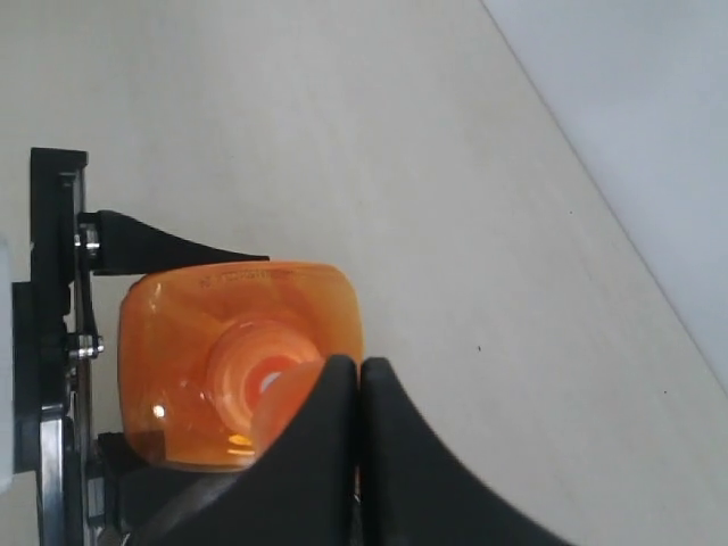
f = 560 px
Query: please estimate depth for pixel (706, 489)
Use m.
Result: about 0.413 m
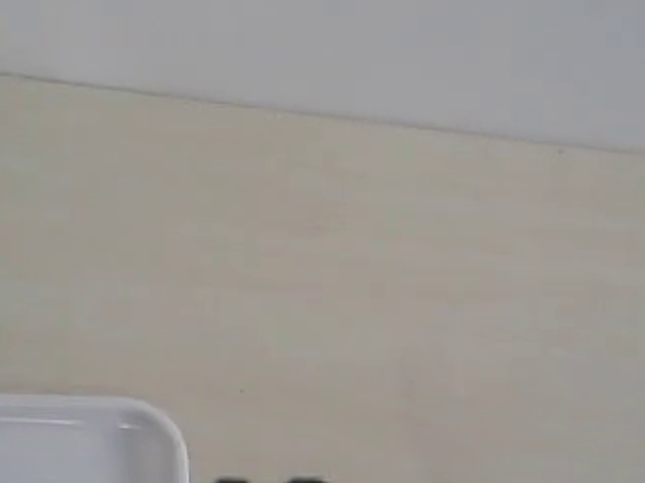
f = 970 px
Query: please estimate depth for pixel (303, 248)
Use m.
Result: about 0.586 m
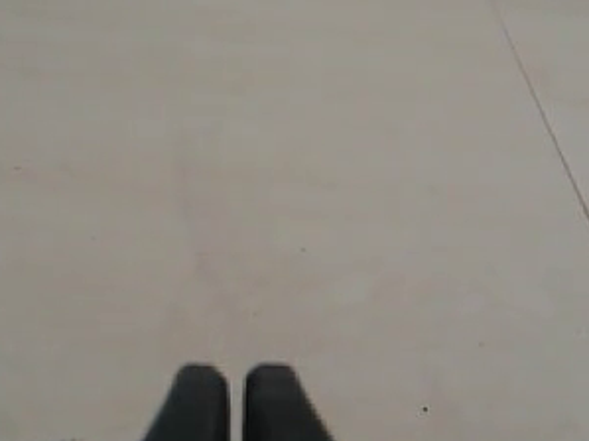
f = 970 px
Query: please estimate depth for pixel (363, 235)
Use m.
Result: about 0.558 m
